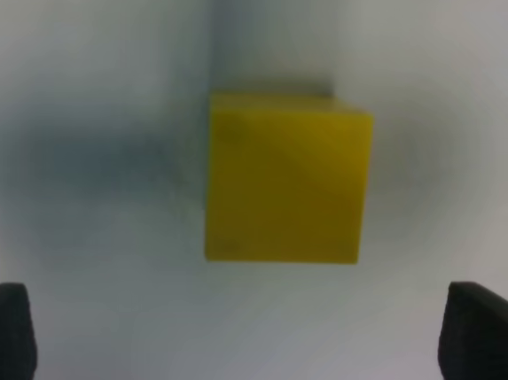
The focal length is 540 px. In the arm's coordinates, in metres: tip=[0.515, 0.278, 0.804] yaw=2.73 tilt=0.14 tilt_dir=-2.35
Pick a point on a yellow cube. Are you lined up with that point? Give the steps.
Yellow cube: pixel (288, 187)
Going straight down, the gripper lands at: (239, 273)
Gap right in the picture ≈ 0.012 m
Gap up in the picture ≈ 0.023 m
Picture right, in the arm's axes = (cos(yaw), sin(yaw)) = (cos(2.73), sin(2.73)) = (-0.916, 0.400)
Picture up, in the arm's axes = (-sin(yaw), cos(yaw)) = (-0.400, -0.916)
Move = gap right * picture right + gap up * picture up = 0.012 * (-0.916, 0.400) + 0.023 * (-0.400, -0.916) = (-0.020, -0.016) m
New position = tip + move = (0.515, 0.278) + (-0.020, -0.016) = (0.495, 0.262) m
Distance to move = sqrt((-0.020)^2 + (-0.016)^2) = 0.026 m
Lined up (within 0.02 m)? 0.026 >= 0.02, so no
